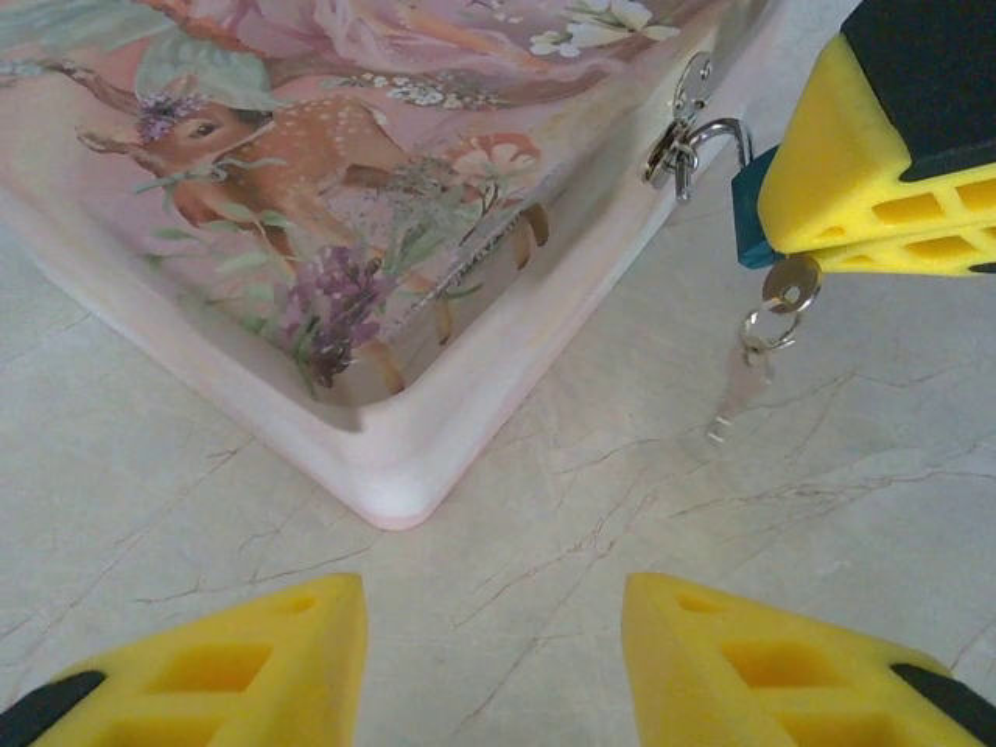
- So is the small silver key at <791, 285> left of the fingers, or right of them?
= right
- Distance of the small silver key at <791, 285> from the lens? (in millimetres) No need to be exact.
= 135
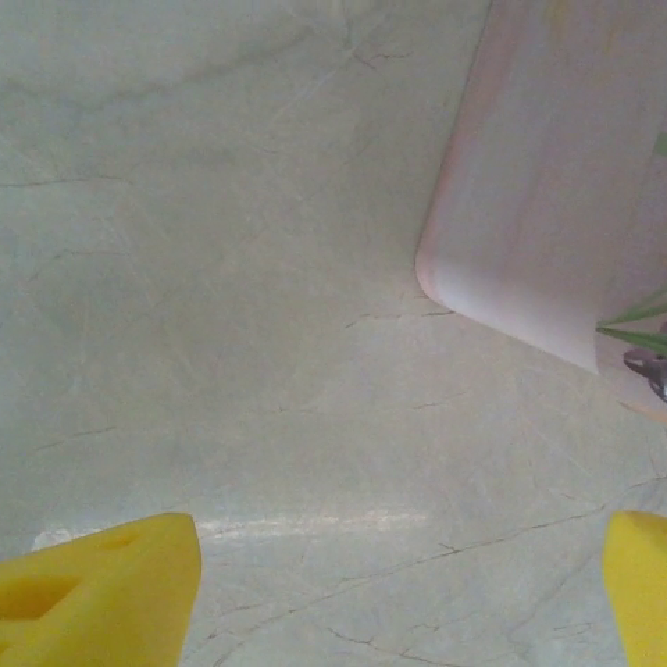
- So is the pink box at <557, 209> left of the fingers, or right of them?
= right
- Distance of the pink box at <557, 209> from the lens? (in millimetres) No need to be exact.
= 94
